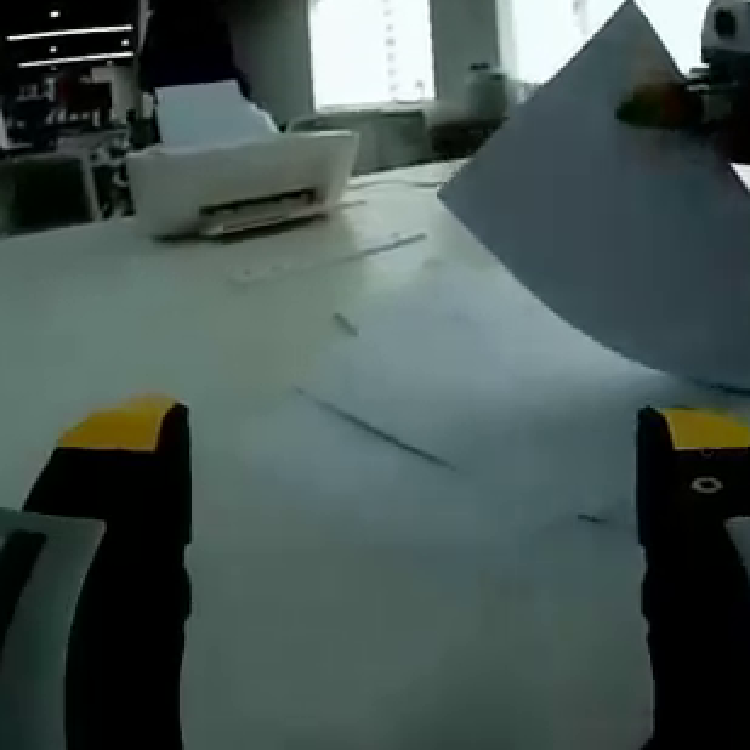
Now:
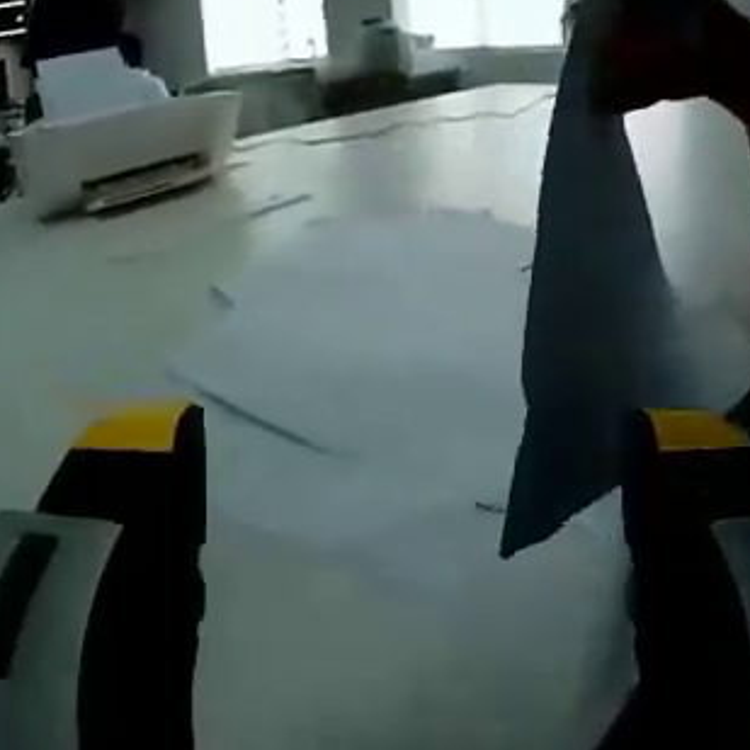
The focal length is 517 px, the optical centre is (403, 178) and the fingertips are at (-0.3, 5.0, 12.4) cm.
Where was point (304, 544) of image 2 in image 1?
[422, 546]
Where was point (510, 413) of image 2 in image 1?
[615, 437]
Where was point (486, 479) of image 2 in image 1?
[588, 493]
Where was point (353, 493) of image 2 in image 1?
[469, 503]
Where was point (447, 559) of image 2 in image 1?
[544, 563]
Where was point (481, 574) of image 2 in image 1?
[571, 576]
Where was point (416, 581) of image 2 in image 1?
[517, 579]
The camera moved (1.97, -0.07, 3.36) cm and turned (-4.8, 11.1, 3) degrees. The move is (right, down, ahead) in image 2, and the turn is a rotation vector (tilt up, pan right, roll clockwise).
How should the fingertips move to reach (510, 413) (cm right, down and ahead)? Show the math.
Same point in image 1: (615, 437)
Lens distortion: too large to triangulate
Estimated depth ≈ 25.0 cm
Right of the camera ≈ 5.7 cm
Down from the camera ≈ 12.5 cm
From the fingertips = (right, down, depth) - fingertips = (5.7, 12.5, 25.0) - (-0.3, 5.0, 12.4) = (6.0, 7.5, 12.6) cm
Is that point where the fingertips would close? no
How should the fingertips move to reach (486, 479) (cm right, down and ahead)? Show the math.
Same point in image 1: (588, 493)
Lens distortion: too large to triangulate
Estimated depth ≈ 20.6 cm
Right of the camera ≈ 3.8 cm
Down from the camera ≈ 13.8 cm
From the fingertips = (right, down, depth) - fingertips = (3.8, 13.8, 20.6) - (-0.3, 5.0, 12.4) = (4.1, 8.8, 8.2) cm
Is that point where the fingertips would close? no
